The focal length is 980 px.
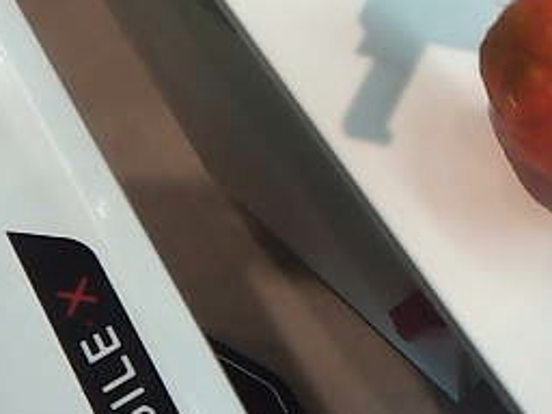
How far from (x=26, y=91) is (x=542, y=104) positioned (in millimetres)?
217

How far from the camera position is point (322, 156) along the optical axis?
1.252 feet

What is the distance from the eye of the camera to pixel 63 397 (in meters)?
0.357

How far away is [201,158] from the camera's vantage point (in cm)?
123.1

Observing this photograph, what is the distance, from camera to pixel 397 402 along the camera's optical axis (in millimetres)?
1115

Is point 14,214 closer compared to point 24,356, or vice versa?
point 24,356

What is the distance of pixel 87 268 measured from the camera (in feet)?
1.235

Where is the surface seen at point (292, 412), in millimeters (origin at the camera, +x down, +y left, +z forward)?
(225, -18, 1065)

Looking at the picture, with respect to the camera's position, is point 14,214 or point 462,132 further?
point 14,214

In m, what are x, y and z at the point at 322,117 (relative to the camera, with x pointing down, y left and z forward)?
(-0.035, -0.018, 0.380)

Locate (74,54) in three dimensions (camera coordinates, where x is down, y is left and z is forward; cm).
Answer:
(-21.2, 28.1, 136.7)

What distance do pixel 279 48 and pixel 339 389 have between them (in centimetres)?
79.3

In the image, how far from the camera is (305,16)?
396mm

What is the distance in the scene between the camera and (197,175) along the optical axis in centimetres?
126.7

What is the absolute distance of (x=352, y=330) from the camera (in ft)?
3.792

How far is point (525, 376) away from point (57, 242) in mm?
182

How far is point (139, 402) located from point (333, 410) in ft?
2.619

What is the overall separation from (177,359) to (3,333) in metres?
0.069

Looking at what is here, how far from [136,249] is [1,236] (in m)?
0.055

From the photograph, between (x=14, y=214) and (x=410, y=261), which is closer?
(x=410, y=261)

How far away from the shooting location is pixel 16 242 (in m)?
0.385
